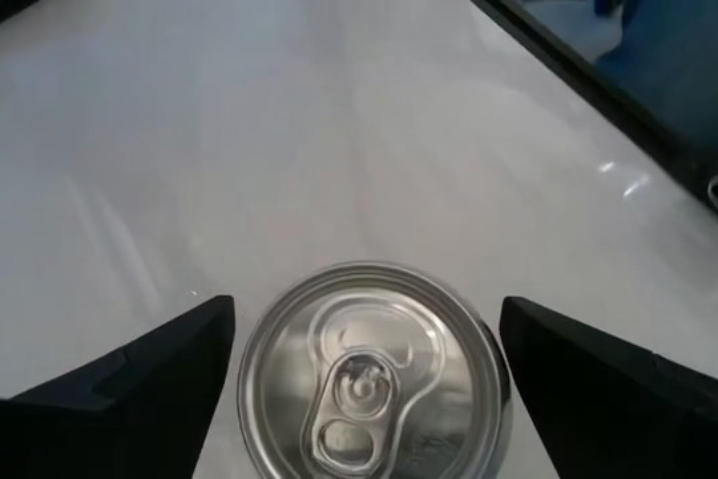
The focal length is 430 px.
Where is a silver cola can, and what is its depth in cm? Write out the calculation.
Location: (376, 390)
Endpoints: (241, 369), (506, 371)
Size in the image = sqrt((506 - 241)^2 + (371 - 369)^2) = 265 px
Physical size ≈ 5.6 cm
Distance = focal length * physical size / size in the image = 430 * 5.6 / 265 = 9.1 cm
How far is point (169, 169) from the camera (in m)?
0.27
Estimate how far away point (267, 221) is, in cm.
24.5
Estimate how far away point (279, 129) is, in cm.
26.5
